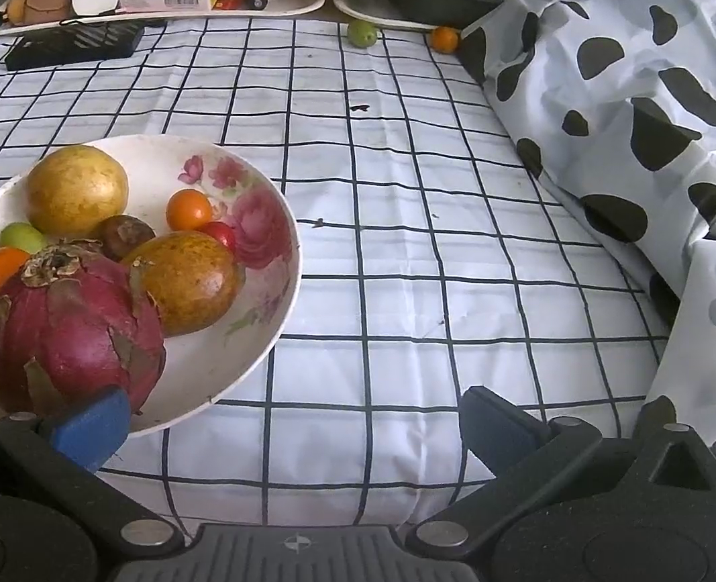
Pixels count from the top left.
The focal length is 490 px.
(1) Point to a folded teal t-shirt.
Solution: no folded teal t-shirt in this image
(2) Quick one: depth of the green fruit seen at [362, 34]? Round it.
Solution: 44 cm
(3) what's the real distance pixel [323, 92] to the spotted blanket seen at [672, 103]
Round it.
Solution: 29 cm
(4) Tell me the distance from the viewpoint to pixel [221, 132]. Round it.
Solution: 35 cm
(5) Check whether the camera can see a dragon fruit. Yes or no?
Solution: yes
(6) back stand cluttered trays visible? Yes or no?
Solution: yes
